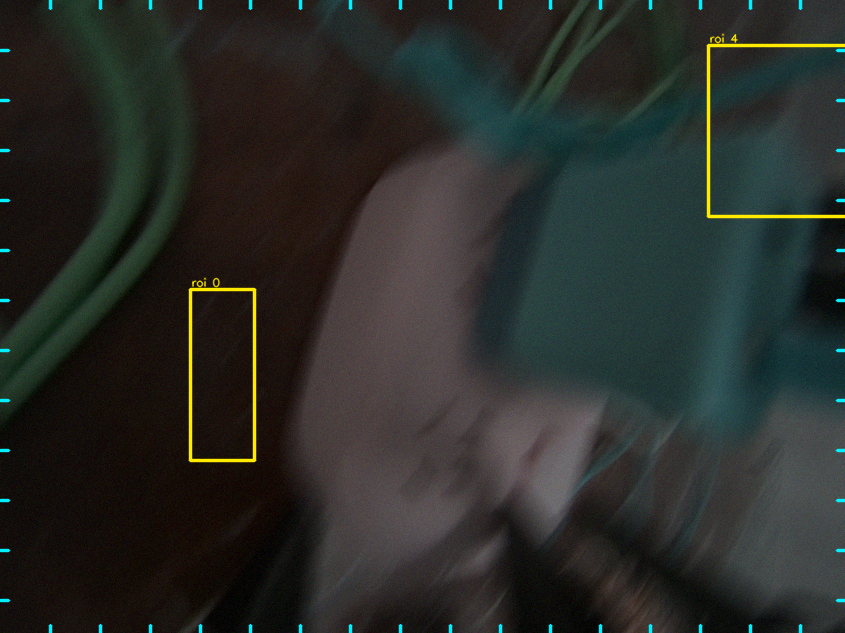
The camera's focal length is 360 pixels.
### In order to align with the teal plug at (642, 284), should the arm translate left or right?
right

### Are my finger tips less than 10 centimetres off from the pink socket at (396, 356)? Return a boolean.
True

